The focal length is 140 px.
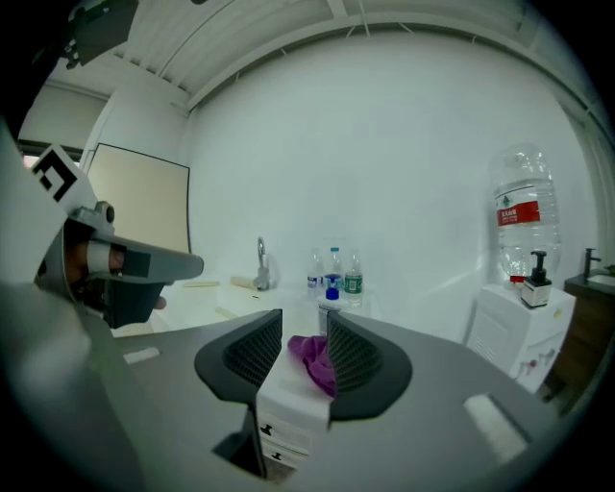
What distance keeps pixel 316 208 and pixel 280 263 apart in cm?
32.5

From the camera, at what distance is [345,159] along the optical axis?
596mm

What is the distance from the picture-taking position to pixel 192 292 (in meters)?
0.642

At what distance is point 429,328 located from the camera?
44.5cm

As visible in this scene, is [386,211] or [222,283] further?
[222,283]

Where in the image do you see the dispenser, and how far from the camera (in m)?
[331, 302], 0.309 m

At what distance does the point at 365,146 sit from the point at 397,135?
0.522ft

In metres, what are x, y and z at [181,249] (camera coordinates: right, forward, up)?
(-1.123, 1.053, -0.053)

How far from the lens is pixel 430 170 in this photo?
1.504 ft

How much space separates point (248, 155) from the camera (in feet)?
2.713

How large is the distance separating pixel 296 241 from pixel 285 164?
1.366 feet

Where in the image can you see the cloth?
(312, 356)

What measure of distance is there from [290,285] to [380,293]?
404 mm

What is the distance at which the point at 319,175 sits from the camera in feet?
2.110

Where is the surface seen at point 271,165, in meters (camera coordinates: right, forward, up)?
(-0.202, 0.750, 0.438)

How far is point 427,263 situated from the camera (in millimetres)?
471

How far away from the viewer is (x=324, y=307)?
31.1 centimetres

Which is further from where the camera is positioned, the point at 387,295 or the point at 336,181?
the point at 336,181
